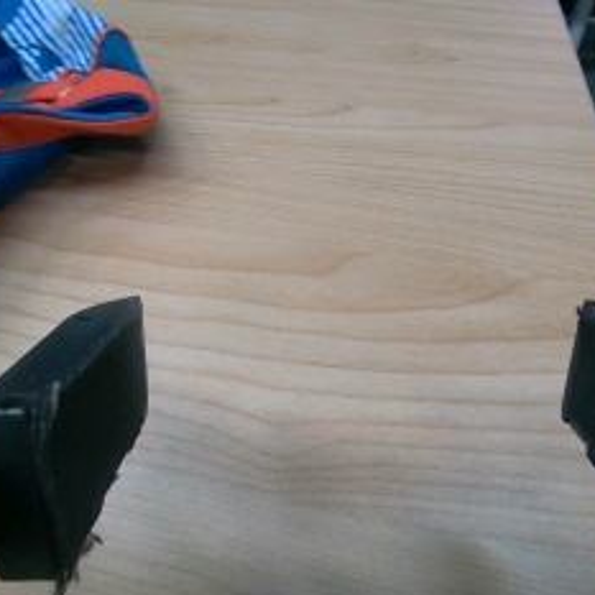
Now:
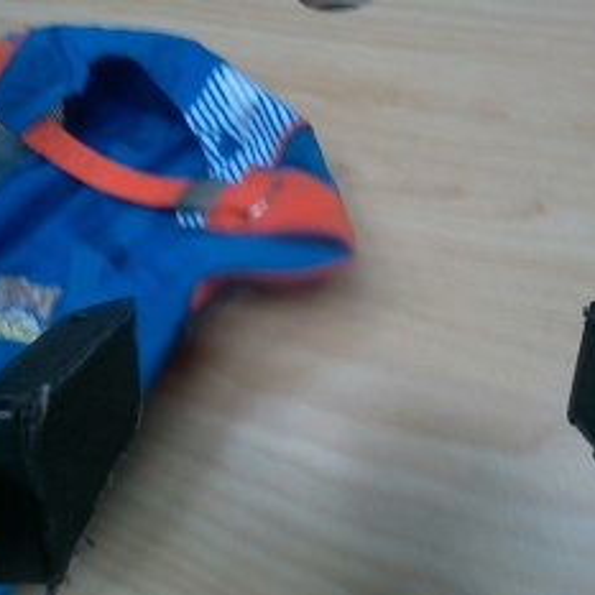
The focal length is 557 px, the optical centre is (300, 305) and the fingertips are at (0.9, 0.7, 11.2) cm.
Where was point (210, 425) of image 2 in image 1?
[17, 284]
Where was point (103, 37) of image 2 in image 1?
out of view
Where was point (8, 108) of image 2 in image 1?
out of view
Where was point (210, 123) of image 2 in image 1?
[27, 37]
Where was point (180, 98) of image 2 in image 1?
out of view
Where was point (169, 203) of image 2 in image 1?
out of view
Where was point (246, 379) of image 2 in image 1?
[58, 244]
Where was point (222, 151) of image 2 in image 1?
[42, 65]
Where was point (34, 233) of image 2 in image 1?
out of view
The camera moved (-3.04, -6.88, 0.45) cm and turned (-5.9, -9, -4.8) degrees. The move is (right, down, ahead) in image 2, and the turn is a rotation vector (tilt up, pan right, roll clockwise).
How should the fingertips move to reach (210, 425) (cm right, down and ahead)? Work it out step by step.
In image 1: (17, 284)
Lens distortion: small
With the camera's turn undone = (17, 284) rotated by (5.9, 9, 4.8) degrees = (122, 210)
Disparity in y = 210 - 425 = -215 px
Pixels from centre = 210 - 305 = -95 px
Depth = (focal length × move down - pixels from centre × move ahead) / disparity = (557 × (-6.88) - (-95) × 0.45) / (-215) = (-3832.16 - (-42.75)) / (-215) = -3789.41 / (-215) = 17.6 cm
Right of the camera = (x - centre x) × depth / focal length = (210 - 300) × 17.6 / 557 = -2.8 cm
Down from the camera = (y - centre y) × depth / focal length = (425 - 305) × 17.6 / 557 = 3.8 cm
Offset = (right, down, depth) - fingertips = (-2.8, 3.8, 17.6) - (0.9, 0.7, 11.2) = (-3.7, 3.1, 6.4) cm
Between the fingers? no
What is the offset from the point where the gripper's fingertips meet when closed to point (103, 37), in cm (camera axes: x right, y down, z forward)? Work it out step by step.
In image 1: out of view, so can't triangulate
Estimated depth ≈ 23.5 cm
Right of the camera = (x - centre x) × depth / focal length = (103 - 300) × 23.5 / 557 = -8.3 cm
Down from the camera = (y - centre y) × depth / focal length = (37 - 305) × 23.5 / 557 = -11.3 cm
Offset = (right, down, depth) - fingertips = (-8.3, -11.3, 23.5) - (0.9, 0.7, 11.2) = (-9.2, -12.0, 12.3) cm
Between the fingers? no
